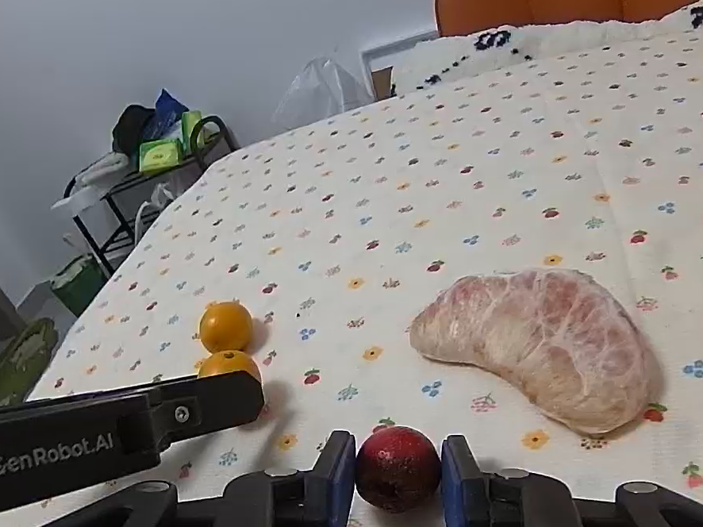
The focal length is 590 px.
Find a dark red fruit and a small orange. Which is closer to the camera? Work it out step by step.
Dark red fruit: pixel (395, 474), depth ≈ 13.2 cm
Small orange: pixel (228, 323), depth ≈ 25.5 cm
Compare the depths: 13.2 < 25.5
Answer: dark red fruit
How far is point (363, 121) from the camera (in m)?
0.457
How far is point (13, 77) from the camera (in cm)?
179.0
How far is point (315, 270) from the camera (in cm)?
29.8
